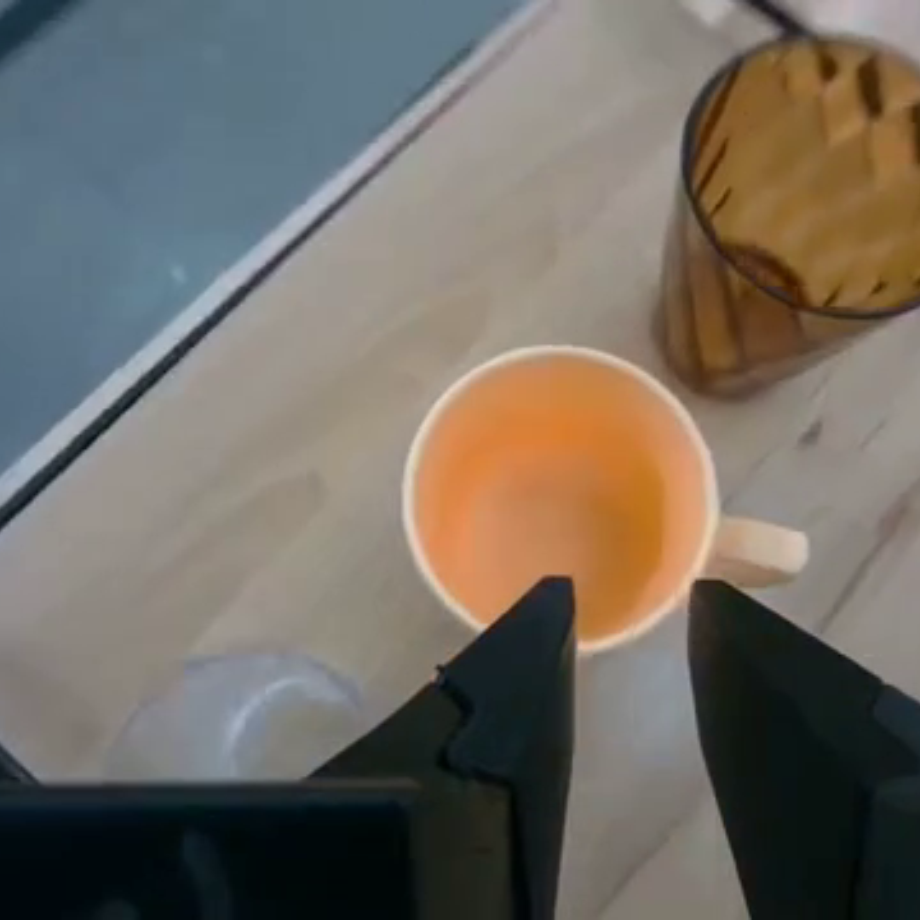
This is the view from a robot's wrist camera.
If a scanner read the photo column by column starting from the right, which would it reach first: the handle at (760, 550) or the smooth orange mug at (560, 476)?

the handle

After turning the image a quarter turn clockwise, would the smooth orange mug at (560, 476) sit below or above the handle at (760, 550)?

above

